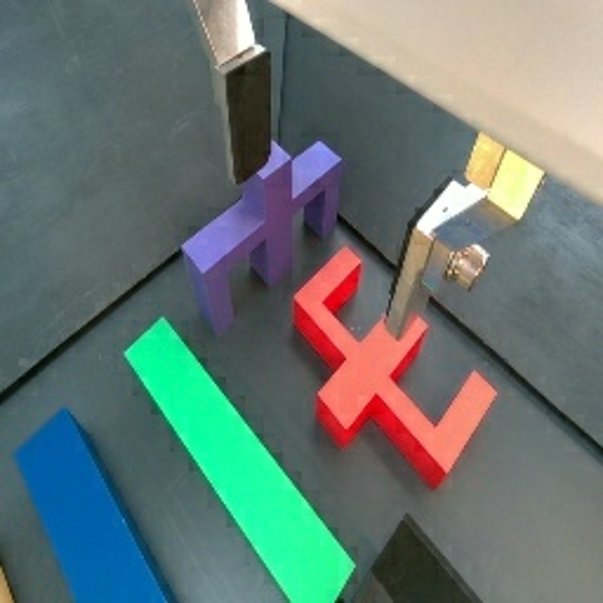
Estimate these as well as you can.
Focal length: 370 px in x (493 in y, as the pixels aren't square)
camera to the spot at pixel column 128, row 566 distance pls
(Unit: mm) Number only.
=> 216
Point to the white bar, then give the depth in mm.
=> No white bar in view
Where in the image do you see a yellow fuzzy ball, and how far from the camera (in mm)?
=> Not in this picture
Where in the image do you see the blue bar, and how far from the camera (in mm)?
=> column 90, row 507, 231 mm
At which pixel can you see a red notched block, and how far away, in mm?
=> column 389, row 370, 283 mm
